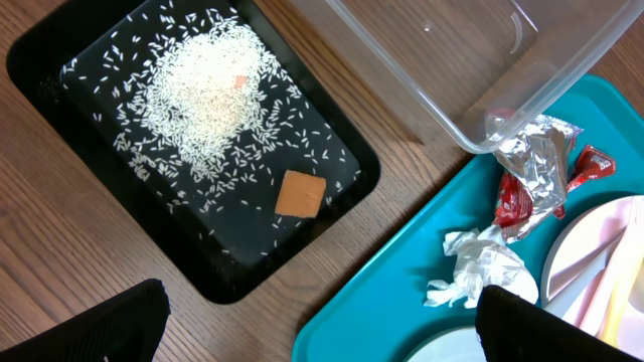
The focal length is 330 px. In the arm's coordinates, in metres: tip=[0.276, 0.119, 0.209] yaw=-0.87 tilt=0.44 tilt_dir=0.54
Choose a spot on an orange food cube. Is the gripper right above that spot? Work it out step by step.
Orange food cube: at (303, 186)
Where the gripper would land: (304, 214)
Gap right in the picture ≈ -0.001 m
Gap up in the picture ≈ 0.025 m
Picture right, in the arm's axes = (cos(yaw), sin(yaw)) = (cos(-0.87), sin(-0.87)) = (0.645, -0.764)
Picture up, in the arm's axes = (-sin(yaw), cos(yaw)) = (0.764, 0.645)
Move = gap right * picture right + gap up * picture up = -0.001 * (0.645, -0.764) + 0.025 * (0.764, 0.645) = (0.018, 0.017) m
Target = tip + move = (0.276, 0.119) + (0.018, 0.017) = (0.294, 0.136) m
Length of the move = sqrt(0.018^2 + 0.017^2) = 0.025 m
Lined up (within 0.02 m)? 0.025 >= 0.02, so no
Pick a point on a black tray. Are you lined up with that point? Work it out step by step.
Black tray: at (72, 28)
Where the gripper would land: (304, 214)
Gap right in the picture ≈ -0.195 m
Gap up in the picture ≈ 0.154 m
Picture right, in the arm's axes = (cos(yaw), sin(yaw)) = (cos(-0.87), sin(-0.87)) = (0.645, -0.764)
Picture up, in the arm's axes = (-sin(yaw), cos(yaw)) = (0.764, 0.645)
Move = gap right * picture right + gap up * picture up = -0.195 * (0.645, -0.764) + 0.154 * (0.764, 0.645) = (-0.008, 0.248) m
Target = tip + move = (0.276, 0.119) + (-0.008, 0.248) = (0.268, 0.367) m
Length of the move = sqrt((-0.008)^2 + 0.248^2) = 0.248 m
Lined up (within 0.02 m)? 0.248 >= 0.02, so no
